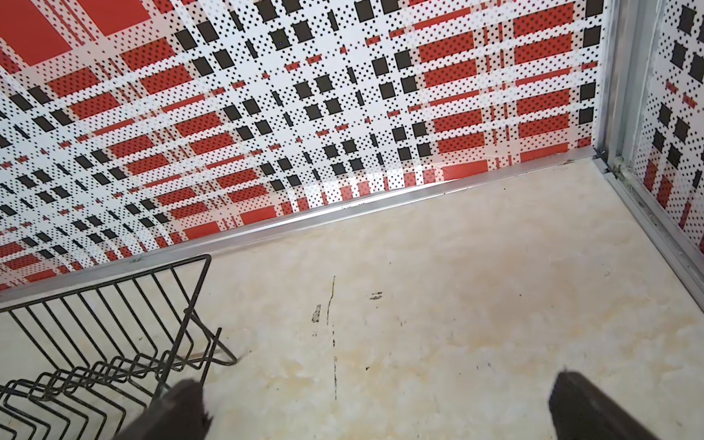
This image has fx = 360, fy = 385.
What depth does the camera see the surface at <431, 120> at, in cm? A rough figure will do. 51cm or so.
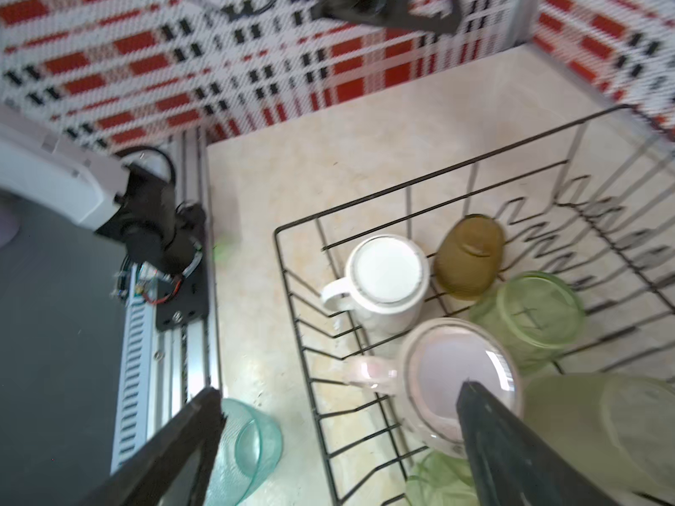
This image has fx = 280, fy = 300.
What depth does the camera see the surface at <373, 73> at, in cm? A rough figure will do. 63cm or so.
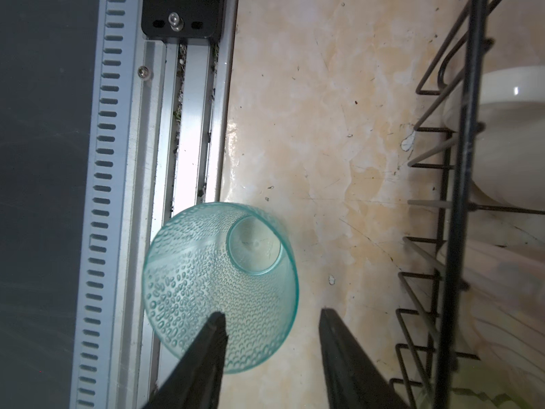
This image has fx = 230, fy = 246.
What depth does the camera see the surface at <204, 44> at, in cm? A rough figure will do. 20cm or so.
